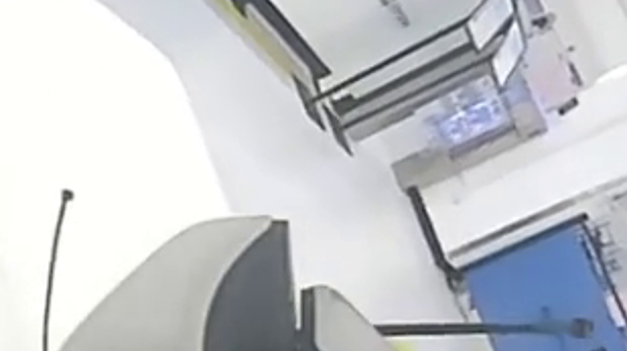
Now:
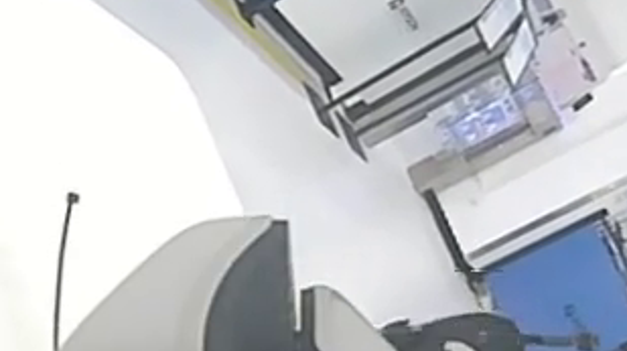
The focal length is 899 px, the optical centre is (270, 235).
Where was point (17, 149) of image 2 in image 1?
[11, 142]
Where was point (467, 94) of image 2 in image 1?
[455, 93]
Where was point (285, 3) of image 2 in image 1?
out of view
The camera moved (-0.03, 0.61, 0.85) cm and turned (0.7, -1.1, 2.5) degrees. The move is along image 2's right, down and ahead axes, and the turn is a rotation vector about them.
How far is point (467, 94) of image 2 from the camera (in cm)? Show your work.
Same point in image 1: (455, 93)
Lens distortion: small
Without the rotation = (455, 93) rotated by (-0.7, 1.1, -2.5) degrees = (467, 95)
Shift in y = 95 − 94 = 1 px, too small to triangulate
Depth ≈ 352.4 cm
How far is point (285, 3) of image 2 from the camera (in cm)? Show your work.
Same point in image 1: out of view, so can't triangulate
Depth ≈ 325.0 cm
